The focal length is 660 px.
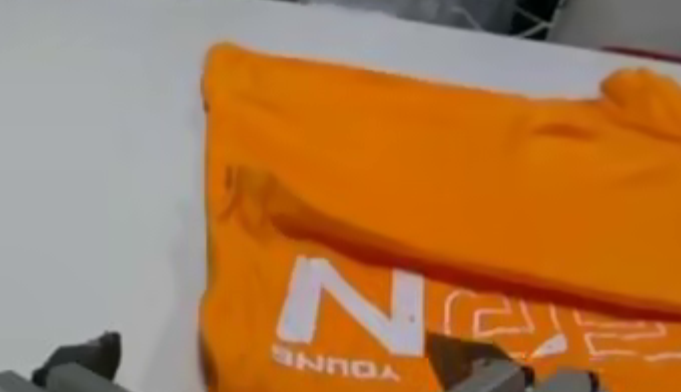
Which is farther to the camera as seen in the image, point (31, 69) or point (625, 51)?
point (625, 51)

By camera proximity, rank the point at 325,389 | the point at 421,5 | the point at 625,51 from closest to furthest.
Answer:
1. the point at 325,389
2. the point at 421,5
3. the point at 625,51

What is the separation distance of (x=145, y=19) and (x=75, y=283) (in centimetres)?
29.7

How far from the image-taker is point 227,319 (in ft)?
0.841

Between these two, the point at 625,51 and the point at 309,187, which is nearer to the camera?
the point at 309,187

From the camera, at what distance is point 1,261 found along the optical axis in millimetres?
251

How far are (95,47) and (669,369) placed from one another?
1.234ft

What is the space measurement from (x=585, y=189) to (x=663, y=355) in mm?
138

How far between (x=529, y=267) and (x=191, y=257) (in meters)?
0.166

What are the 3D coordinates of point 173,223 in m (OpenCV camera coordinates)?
(-0.079, 0.013, 0.301)

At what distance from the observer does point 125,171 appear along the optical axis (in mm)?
324

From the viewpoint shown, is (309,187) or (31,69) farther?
(31,69)

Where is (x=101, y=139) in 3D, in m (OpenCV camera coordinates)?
(-0.131, -0.031, 0.343)

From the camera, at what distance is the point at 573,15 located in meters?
2.273

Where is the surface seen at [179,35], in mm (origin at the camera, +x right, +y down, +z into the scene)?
(-122, -121, 480)

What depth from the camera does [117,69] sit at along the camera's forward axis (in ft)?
1.358

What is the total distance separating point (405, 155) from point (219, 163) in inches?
4.65

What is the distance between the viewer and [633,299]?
0.334 metres

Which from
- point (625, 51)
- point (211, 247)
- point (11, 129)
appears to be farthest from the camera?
point (625, 51)

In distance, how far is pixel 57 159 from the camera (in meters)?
0.317

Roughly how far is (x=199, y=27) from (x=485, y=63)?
24.4 cm

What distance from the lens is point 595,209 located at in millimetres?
410

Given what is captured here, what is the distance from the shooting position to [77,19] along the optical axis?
0.461 metres
